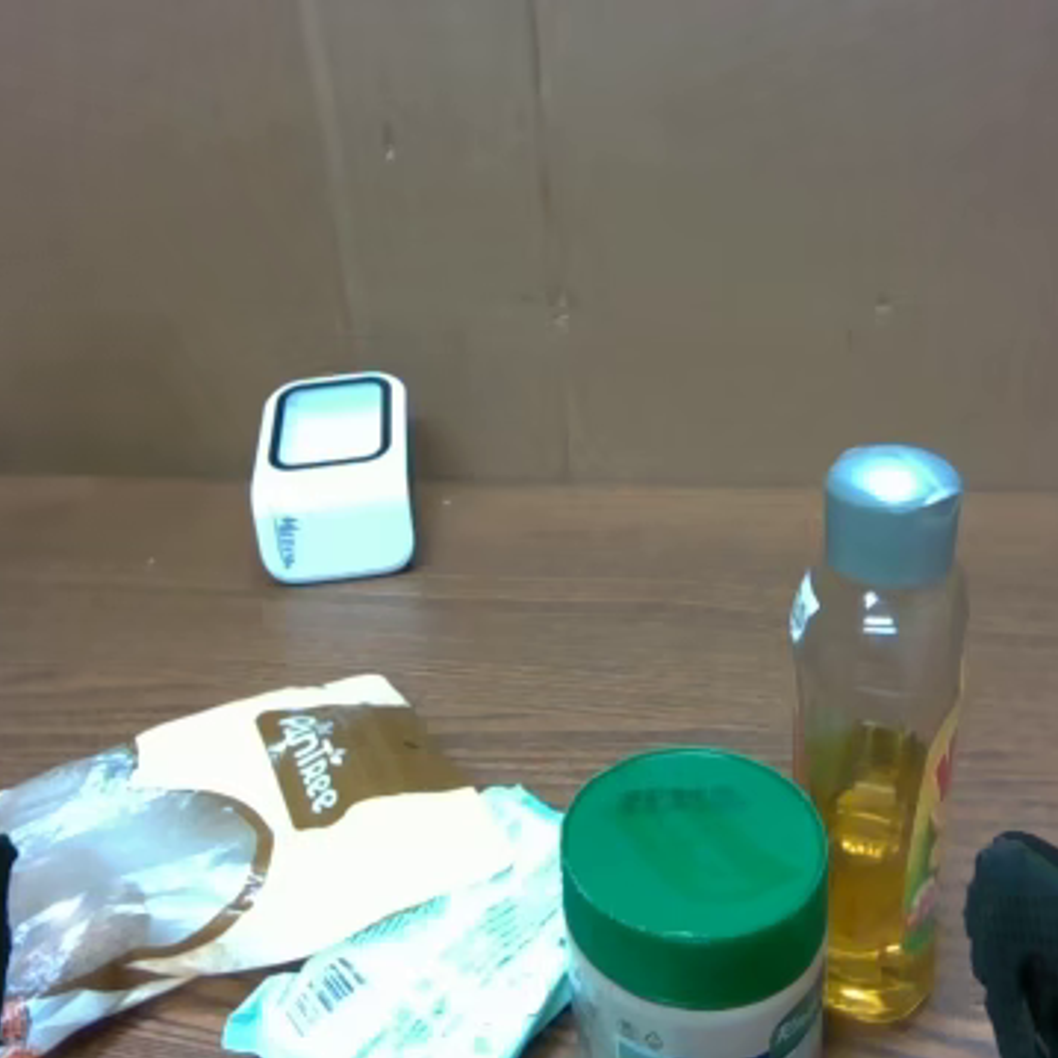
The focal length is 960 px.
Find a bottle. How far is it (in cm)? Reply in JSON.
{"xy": [879, 614], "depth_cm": 22.8}
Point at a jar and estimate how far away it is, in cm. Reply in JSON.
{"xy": [694, 844], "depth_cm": 22.9}
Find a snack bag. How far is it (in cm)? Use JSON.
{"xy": [222, 841], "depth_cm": 32.2}
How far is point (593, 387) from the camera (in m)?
0.62
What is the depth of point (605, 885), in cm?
22.1
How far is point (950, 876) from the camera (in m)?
0.32
